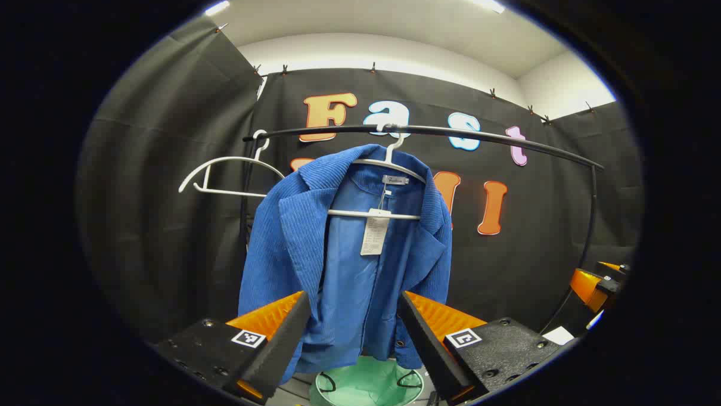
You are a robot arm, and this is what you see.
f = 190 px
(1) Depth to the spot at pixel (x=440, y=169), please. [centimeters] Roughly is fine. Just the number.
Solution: 85
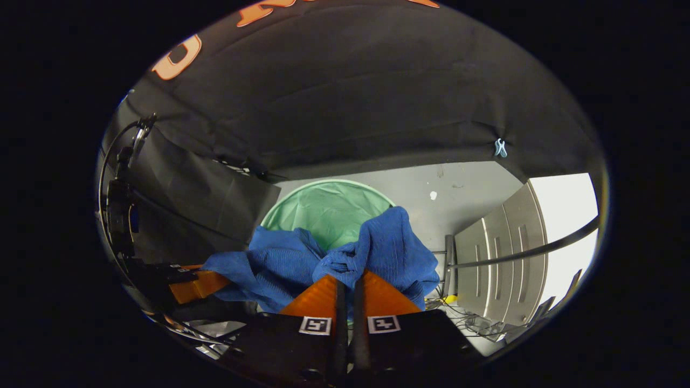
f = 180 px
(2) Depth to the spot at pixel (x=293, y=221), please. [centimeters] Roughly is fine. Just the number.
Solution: 46
